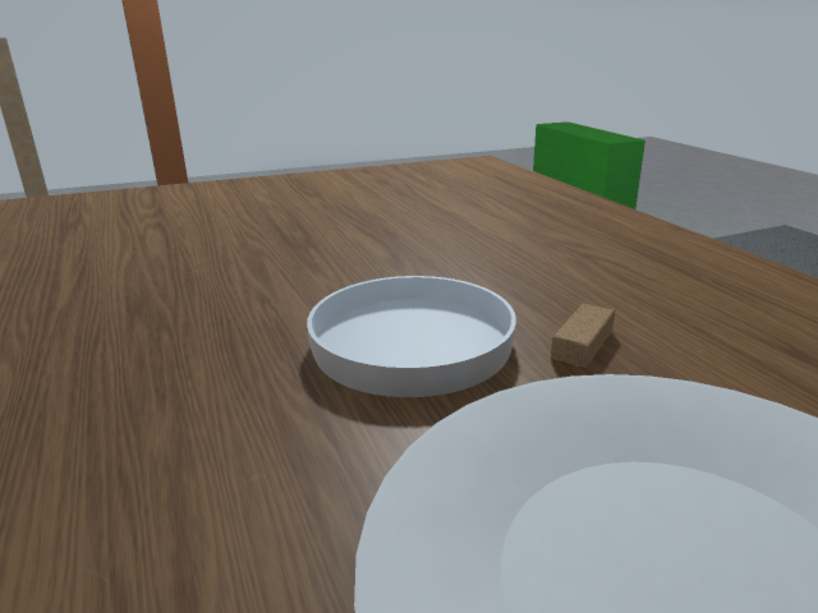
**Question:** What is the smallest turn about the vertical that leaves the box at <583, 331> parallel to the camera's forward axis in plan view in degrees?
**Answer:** 33°.

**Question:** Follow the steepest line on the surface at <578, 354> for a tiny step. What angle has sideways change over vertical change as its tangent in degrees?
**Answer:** 0°.

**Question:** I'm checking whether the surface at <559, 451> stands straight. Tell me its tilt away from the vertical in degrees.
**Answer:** 70°.

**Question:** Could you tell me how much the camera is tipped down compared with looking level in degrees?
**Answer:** 25°.

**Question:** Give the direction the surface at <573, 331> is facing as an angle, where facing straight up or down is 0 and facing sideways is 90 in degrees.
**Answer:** 0°.

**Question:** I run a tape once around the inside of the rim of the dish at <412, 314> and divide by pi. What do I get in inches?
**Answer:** 4 inches.

